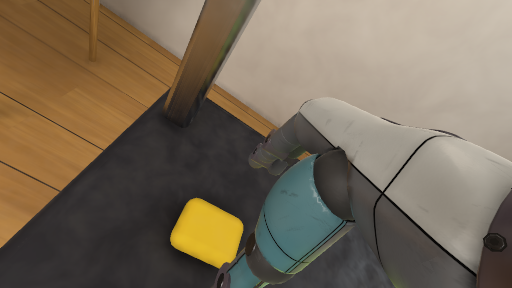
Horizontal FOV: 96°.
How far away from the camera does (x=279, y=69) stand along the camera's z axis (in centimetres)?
155.6

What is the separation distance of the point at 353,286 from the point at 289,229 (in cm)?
40.8

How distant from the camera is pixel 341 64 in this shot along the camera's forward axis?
4.686 ft

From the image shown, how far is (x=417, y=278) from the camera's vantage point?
0.062 meters

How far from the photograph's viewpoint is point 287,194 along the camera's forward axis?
101 millimetres

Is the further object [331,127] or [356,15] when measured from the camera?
[356,15]

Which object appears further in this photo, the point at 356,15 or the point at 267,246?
the point at 356,15

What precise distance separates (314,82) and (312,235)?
1.568 meters

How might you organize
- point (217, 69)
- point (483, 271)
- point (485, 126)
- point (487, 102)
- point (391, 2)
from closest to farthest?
1. point (483, 271)
2. point (217, 69)
3. point (391, 2)
4. point (487, 102)
5. point (485, 126)

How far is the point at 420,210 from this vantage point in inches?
2.46

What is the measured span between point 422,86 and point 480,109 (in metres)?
0.376

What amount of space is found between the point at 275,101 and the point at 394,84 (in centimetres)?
77.4

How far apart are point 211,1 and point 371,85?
57.67 inches

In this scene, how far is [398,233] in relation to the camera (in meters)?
0.065

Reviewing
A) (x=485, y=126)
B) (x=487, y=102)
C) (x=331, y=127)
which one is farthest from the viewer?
(x=485, y=126)

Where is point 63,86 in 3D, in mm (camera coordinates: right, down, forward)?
(-957, -286, 1148)

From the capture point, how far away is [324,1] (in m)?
1.234

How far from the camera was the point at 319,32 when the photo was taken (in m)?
1.341

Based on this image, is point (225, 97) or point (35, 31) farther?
point (225, 97)

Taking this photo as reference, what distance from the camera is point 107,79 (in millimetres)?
1299

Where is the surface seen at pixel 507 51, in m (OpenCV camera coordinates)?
(1.276, -0.469, 1.171)

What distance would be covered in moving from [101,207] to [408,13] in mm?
1508

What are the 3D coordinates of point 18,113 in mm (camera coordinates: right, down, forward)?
(-1015, -130, 986)
